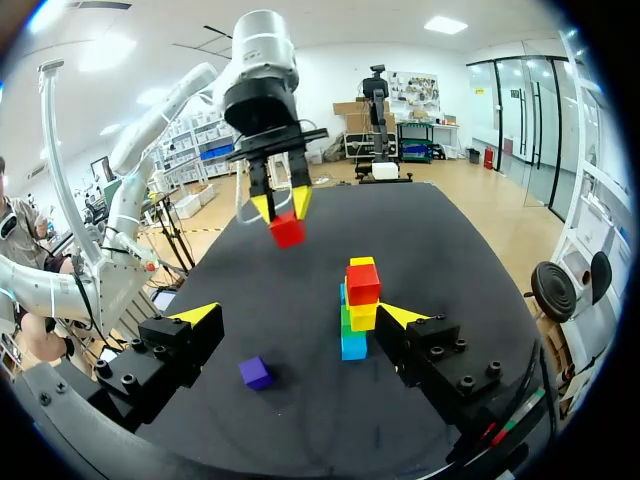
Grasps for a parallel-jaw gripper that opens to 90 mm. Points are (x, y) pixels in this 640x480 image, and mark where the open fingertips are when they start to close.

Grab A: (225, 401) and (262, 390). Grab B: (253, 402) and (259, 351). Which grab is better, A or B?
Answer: B

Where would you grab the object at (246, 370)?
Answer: [[241, 383], [277, 368]]

